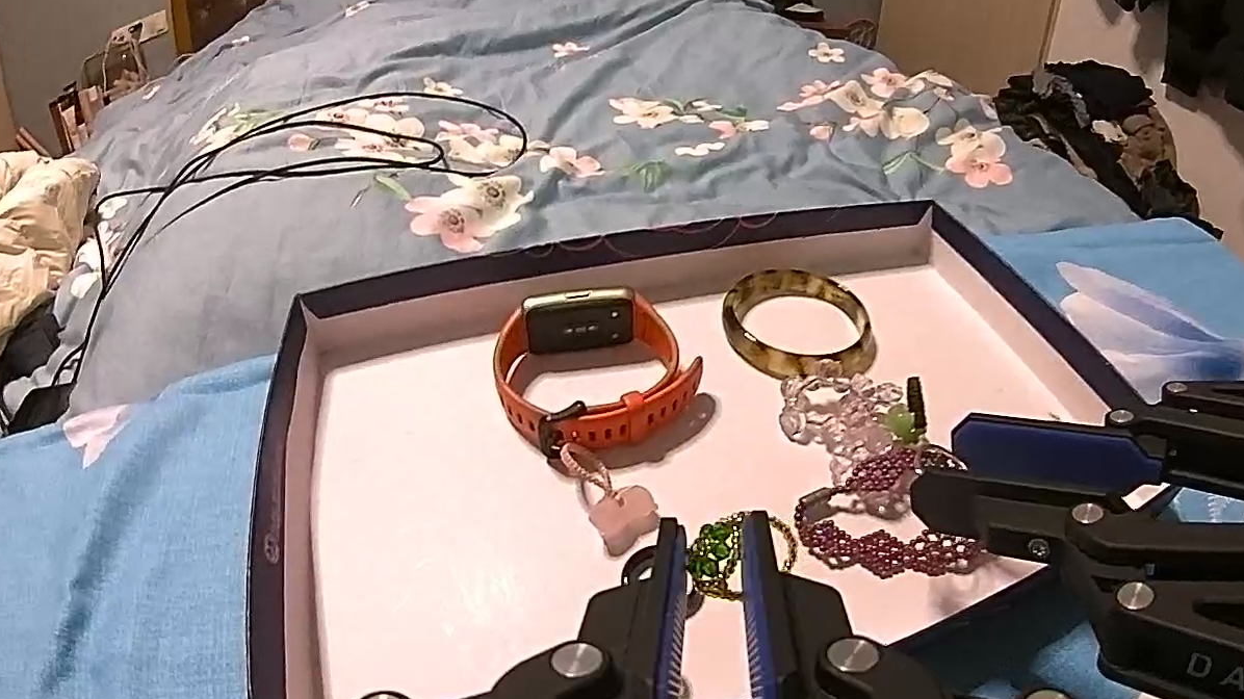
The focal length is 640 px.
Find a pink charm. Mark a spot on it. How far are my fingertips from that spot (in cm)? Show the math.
Where the fingertips would meet: at (708, 536), depth ≈ 13.1 cm
Pink charm: at (622, 515), depth ≈ 18.5 cm
Ahead = object depth - fingertip depth = 18.5 - 13.1 = 5.4 cm
Right of the fingertips ≈ -2.5 cm
Down from the fingertips ≈ 0.8 cm
Straight-line distance = √(ahead² + right² + down²) = √(5.4² + (-2.5)² + 0.8²) = 6.0 cm
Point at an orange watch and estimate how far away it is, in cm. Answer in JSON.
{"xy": [599, 318], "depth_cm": 23.5}
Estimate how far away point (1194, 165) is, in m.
1.238
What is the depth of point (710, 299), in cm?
27.5
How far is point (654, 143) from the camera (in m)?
0.693
